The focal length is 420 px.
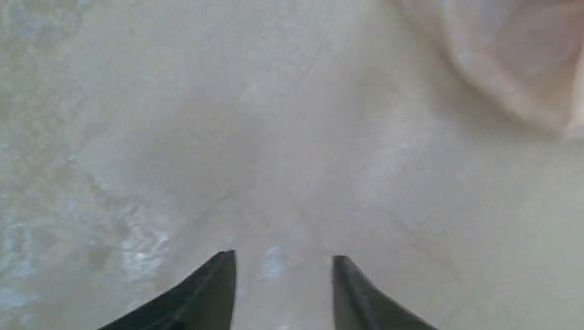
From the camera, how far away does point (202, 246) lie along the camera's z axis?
0.779 ft

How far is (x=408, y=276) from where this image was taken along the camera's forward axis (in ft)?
0.85

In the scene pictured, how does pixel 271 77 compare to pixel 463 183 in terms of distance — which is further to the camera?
pixel 463 183

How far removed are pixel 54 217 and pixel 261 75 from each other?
5.27 inches

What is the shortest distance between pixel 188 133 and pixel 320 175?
77 millimetres

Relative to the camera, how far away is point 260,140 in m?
0.24

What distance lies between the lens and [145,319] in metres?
0.09

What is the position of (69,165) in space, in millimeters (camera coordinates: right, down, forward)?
(-117, 0, 224)

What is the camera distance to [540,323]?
0.907 feet

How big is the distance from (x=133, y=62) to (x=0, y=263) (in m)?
0.13

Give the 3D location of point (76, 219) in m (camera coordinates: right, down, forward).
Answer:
(-0.115, 0.030, 0.226)

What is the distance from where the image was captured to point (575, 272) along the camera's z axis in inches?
10.91

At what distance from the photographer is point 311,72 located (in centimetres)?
23.8

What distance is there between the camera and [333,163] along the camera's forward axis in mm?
245

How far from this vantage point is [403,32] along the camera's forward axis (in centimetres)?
24.5

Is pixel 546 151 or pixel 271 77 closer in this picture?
pixel 271 77

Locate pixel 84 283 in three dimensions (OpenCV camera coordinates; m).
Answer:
(-0.114, 0.065, 0.229)

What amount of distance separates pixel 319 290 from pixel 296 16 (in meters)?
0.16

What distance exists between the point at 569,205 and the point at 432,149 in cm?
10.8

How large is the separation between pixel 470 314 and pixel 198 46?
0.775 ft
